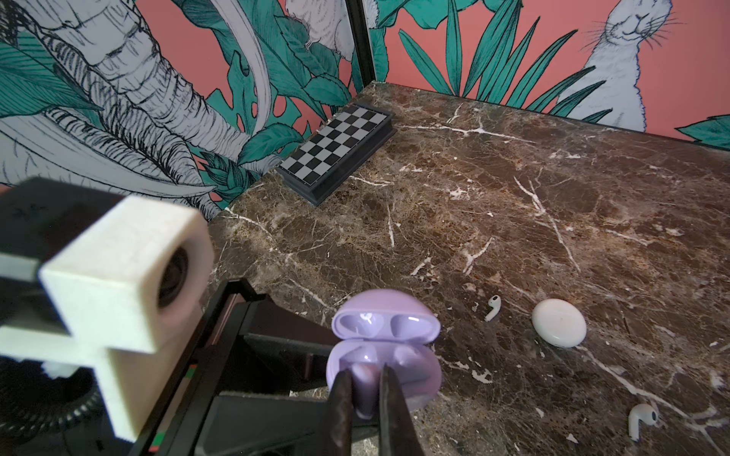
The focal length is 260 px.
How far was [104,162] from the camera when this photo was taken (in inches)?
16.85

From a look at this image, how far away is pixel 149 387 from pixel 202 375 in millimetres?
19

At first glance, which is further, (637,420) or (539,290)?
(539,290)

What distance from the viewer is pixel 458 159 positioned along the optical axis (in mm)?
478

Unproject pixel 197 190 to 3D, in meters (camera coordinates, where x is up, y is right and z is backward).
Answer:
(0.092, -0.357, -0.553)

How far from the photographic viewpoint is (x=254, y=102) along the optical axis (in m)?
0.565

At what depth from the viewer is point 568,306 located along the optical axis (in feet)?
0.941

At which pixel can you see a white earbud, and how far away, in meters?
(495, 306), 0.317 meters

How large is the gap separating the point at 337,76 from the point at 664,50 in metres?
0.620

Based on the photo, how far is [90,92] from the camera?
1.269 ft

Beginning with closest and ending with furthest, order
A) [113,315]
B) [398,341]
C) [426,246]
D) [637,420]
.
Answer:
[113,315], [398,341], [637,420], [426,246]

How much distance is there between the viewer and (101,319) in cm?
6.3

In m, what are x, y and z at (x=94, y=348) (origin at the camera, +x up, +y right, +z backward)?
(-0.028, -0.073, -0.069)

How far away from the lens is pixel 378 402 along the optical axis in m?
0.104

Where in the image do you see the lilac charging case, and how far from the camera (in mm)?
(418, 375), 106 mm

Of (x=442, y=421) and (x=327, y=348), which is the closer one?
(x=327, y=348)

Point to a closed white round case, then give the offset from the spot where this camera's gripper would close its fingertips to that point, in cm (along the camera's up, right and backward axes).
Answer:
[559, 321], offset (-3.7, 21.8, -18.7)

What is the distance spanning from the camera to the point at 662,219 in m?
0.334

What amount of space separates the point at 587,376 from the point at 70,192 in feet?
1.313

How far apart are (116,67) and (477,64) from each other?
653 millimetres
